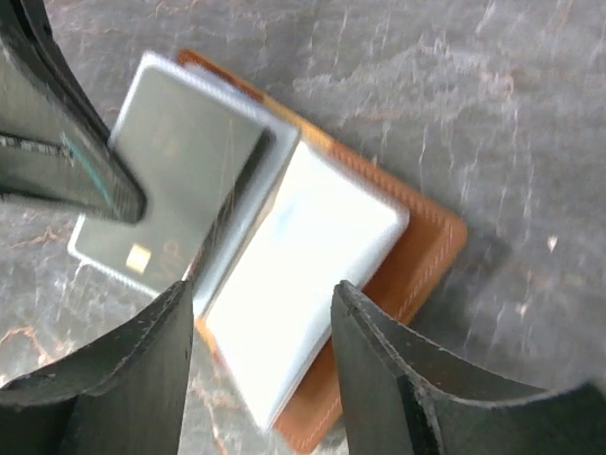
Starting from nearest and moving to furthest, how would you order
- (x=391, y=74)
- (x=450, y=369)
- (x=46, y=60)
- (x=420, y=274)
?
(x=450, y=369) → (x=420, y=274) → (x=46, y=60) → (x=391, y=74)

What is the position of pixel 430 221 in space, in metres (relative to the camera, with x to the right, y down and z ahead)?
(0.041, -0.002, 0.161)

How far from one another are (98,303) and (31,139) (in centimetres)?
12.1

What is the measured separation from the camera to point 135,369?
80 mm

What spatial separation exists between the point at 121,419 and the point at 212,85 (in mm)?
138

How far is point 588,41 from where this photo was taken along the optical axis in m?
0.173

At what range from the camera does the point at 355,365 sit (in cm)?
10.8

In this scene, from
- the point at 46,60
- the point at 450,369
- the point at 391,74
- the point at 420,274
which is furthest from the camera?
the point at 391,74

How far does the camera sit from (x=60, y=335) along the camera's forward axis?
0.282 metres

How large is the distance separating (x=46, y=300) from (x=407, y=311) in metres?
0.239

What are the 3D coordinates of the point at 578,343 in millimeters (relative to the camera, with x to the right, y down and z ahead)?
(85, 36, 156)

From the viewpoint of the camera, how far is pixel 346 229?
16.2 centimetres

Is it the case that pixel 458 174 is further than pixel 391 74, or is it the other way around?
pixel 391 74

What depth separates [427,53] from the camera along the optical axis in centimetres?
20.2

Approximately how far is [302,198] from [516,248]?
0.076 m

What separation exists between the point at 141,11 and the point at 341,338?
0.272m

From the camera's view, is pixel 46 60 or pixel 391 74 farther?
pixel 391 74

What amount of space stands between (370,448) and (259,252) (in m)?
0.106

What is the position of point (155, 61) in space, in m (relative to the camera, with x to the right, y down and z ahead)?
(-0.055, -0.062, 0.177)

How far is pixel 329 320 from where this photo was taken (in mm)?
158

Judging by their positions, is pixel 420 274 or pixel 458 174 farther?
pixel 458 174

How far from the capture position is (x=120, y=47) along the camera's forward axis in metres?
0.311

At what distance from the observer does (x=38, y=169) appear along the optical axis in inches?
7.26
